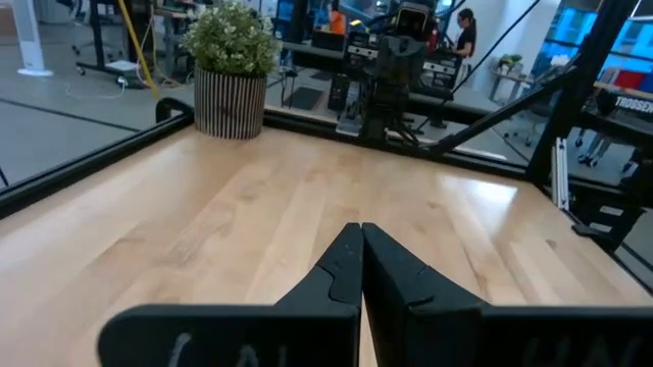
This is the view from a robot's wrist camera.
Q: Which has the larger depth value, the spot at (499,55) or the spot at (430,239)?
A: the spot at (499,55)
Q: need distance the spot at (373,98) to the spot at (499,55)
Use mm.
A: around 5328 mm
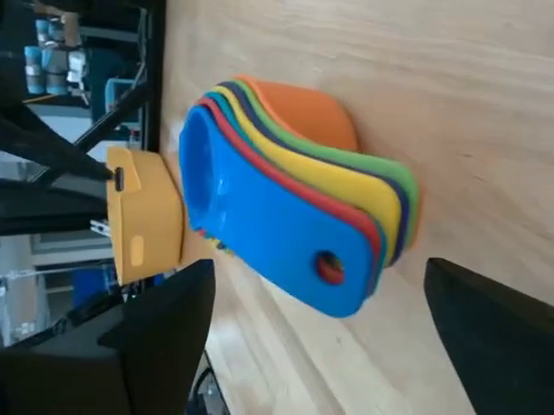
Q: Which has the larger depth value, the spot at (143,146) or the spot at (128,31)?
A: the spot at (128,31)
Q: need distance the spot at (290,344) to the spot at (92,262)
Use mm.
A: around 4445 mm
